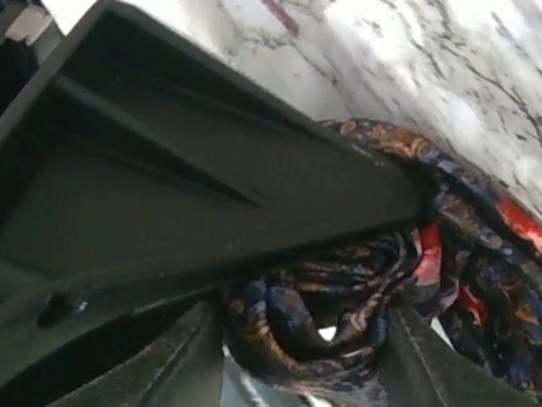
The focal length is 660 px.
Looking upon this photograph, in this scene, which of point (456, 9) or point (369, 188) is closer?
point (456, 9)

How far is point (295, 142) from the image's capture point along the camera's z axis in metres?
0.146

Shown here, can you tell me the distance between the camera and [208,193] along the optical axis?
136 mm

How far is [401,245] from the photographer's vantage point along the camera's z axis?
0.144m

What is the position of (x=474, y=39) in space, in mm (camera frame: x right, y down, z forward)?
(38, -31, 120)

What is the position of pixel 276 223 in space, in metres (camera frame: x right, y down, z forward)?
(0.001, 0.004, 0.134)

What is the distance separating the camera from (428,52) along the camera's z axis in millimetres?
133

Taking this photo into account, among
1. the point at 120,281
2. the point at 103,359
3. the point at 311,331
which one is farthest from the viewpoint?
the point at 103,359

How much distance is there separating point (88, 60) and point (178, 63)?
0.019 m

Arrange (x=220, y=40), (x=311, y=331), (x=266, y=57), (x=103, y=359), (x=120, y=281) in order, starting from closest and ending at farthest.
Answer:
1. (x=120, y=281)
2. (x=311, y=331)
3. (x=103, y=359)
4. (x=266, y=57)
5. (x=220, y=40)

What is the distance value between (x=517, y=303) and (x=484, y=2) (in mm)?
62

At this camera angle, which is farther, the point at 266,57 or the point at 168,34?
the point at 266,57

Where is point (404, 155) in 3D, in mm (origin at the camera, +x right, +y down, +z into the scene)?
(31, -11, 147)

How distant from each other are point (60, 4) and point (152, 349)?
31.6 cm

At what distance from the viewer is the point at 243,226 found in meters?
0.133

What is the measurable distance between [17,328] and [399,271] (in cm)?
7.8

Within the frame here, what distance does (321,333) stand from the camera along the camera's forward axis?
14.0 centimetres

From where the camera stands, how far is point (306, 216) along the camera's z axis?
0.136 metres

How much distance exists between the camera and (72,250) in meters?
0.125

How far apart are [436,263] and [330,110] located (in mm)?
55

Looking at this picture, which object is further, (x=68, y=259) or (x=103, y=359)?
(x=103, y=359)

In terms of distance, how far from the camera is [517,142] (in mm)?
122

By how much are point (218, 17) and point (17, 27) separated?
0.082 metres
